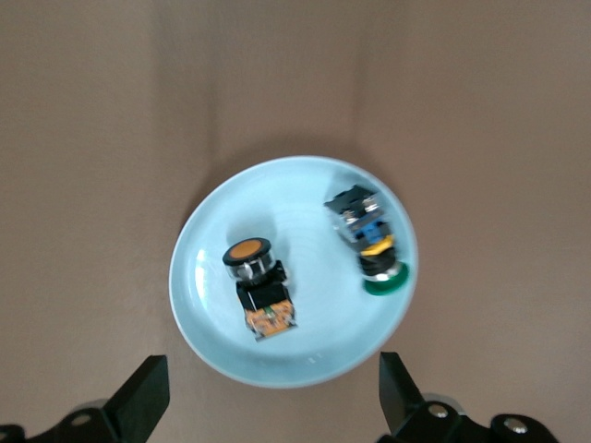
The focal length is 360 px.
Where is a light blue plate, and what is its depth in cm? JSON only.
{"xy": [314, 318], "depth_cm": 29.9}
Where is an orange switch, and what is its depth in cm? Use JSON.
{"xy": [257, 281], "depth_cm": 24.5}
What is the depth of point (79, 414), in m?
0.103
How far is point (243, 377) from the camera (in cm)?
28.4
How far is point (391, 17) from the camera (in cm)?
24.1
